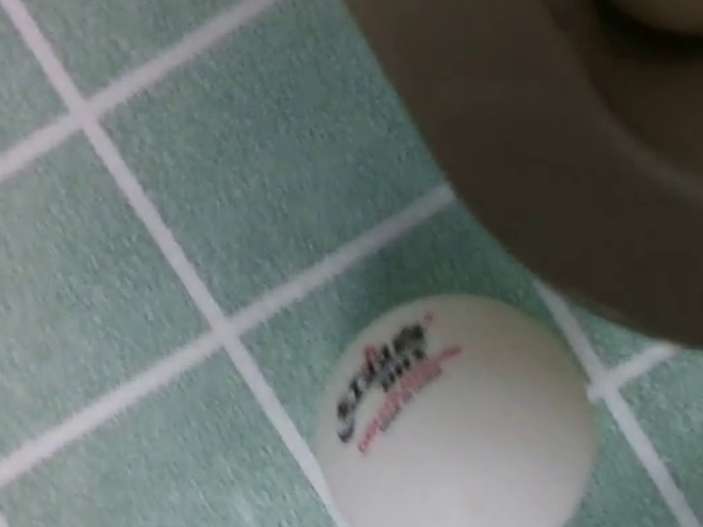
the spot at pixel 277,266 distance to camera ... 19.7 cm.
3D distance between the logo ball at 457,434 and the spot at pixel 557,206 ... 6.2 cm.
